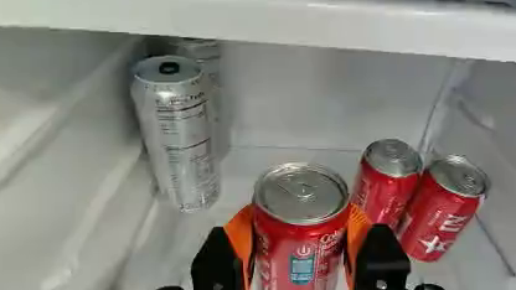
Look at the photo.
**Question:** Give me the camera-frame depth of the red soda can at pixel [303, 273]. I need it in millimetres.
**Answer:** Its depth is about 141 mm.

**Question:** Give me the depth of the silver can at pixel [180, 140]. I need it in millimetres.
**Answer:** Its depth is about 266 mm.

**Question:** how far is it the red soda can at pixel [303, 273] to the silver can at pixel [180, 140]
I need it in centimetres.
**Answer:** Close to 18.1 cm.

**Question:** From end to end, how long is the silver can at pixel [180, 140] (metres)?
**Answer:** Probably 0.158 m.

